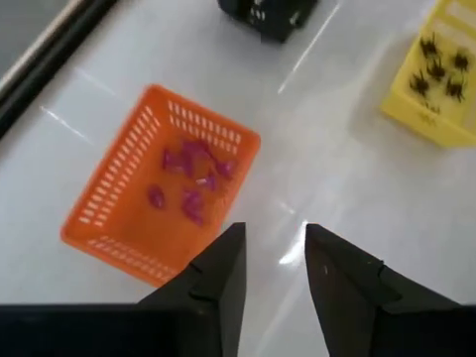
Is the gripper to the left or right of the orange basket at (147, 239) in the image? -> right
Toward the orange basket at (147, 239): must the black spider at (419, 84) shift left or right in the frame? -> left
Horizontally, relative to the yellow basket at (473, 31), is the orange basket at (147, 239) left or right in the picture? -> left
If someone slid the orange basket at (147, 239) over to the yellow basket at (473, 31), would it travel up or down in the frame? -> up
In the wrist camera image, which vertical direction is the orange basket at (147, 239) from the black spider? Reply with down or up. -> down
